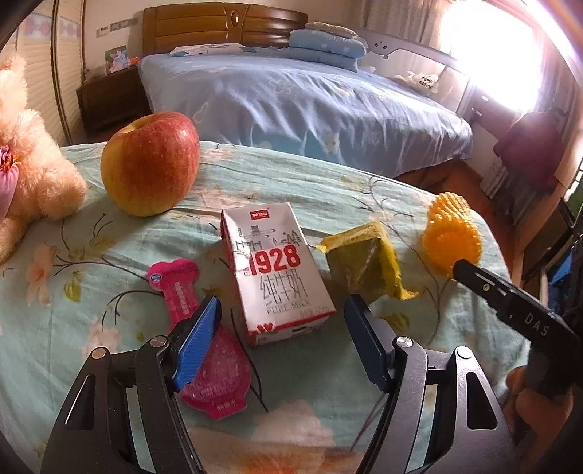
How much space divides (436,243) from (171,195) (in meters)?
0.212

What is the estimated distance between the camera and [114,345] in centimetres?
10.2

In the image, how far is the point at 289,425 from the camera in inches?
3.61

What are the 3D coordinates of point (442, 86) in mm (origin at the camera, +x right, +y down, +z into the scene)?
(1230, -1159, 1065)

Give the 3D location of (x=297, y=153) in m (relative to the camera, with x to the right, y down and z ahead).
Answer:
(0.026, -0.133, 0.328)

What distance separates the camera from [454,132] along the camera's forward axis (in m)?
0.768

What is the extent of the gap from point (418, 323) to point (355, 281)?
0.260 ft

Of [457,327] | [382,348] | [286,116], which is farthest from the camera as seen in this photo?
[286,116]

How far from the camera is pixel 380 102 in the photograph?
0.438 m

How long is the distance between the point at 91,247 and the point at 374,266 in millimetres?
211

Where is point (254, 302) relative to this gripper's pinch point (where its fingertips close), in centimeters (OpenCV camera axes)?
(-1.3, -0.4, -2.2)

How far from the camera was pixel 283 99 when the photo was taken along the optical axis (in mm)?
312

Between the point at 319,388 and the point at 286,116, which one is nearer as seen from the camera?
the point at 319,388

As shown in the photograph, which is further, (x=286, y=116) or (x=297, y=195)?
(x=286, y=116)

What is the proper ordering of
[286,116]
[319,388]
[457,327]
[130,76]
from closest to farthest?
[319,388]
[457,327]
[286,116]
[130,76]

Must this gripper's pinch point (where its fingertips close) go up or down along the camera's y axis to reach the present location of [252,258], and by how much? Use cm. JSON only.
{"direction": "up", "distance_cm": 2.4}

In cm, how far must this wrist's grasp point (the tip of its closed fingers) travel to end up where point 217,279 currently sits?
4.5

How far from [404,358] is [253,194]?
0.568 ft

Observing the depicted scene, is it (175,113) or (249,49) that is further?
(249,49)

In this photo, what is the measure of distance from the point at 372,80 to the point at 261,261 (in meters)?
1.463

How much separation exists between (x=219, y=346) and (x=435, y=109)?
3.530 ft

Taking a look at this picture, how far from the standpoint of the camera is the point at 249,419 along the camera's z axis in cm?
9.2

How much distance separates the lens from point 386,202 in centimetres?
22.3

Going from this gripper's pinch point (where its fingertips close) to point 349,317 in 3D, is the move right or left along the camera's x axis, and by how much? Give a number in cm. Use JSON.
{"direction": "right", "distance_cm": 3.6}

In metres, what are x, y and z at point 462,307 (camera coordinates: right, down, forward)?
(0.166, 0.061, 0.148)

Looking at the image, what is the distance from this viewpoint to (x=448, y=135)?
723mm

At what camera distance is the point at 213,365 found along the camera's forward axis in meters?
0.099
